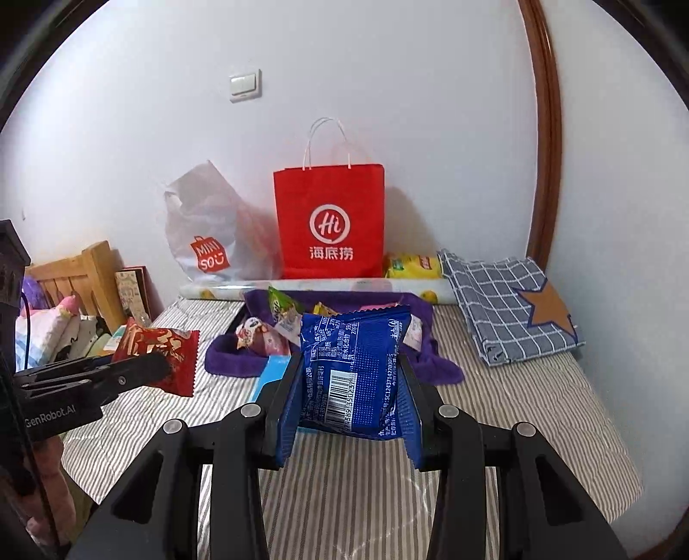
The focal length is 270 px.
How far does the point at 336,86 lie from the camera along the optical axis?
486mm

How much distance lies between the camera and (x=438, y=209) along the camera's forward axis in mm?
621

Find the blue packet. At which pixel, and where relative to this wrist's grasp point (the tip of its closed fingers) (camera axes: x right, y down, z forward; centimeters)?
(353, 366), offset (0.1, -0.7, -2.5)

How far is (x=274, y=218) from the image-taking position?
25.47 inches

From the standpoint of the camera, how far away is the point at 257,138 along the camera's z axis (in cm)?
54.9

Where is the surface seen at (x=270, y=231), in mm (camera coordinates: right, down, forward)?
(-205, -160, 656)

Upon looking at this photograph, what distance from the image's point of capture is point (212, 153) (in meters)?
0.562

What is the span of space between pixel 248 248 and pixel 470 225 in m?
0.553

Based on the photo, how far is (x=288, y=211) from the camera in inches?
20.59

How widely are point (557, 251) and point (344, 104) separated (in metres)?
0.659

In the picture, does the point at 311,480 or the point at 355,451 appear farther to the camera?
the point at 355,451

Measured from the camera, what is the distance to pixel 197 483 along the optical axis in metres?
0.055

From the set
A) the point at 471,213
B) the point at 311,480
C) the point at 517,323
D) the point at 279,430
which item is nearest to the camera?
the point at 279,430

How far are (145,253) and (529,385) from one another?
1084 millimetres

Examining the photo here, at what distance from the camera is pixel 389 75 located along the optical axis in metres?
0.465

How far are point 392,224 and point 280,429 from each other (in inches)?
24.75

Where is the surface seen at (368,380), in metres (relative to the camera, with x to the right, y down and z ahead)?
(0.008, 0.035, 0.102)

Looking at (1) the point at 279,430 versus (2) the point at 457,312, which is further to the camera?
(2) the point at 457,312
